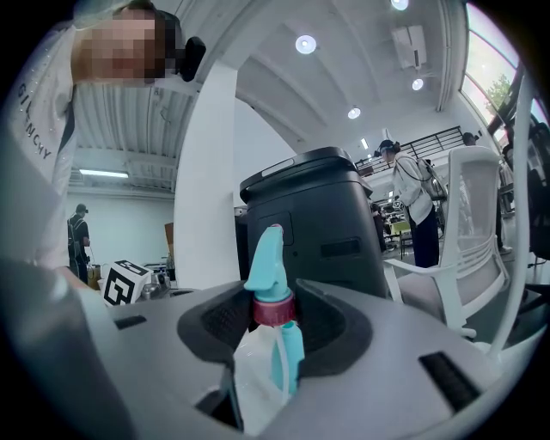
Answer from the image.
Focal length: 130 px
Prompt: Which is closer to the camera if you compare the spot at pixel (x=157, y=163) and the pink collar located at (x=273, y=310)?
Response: The pink collar located at (x=273, y=310).

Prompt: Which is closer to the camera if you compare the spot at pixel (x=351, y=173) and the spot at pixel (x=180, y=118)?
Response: The spot at pixel (x=351, y=173).

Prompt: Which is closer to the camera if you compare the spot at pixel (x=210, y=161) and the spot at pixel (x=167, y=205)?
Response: The spot at pixel (x=210, y=161).

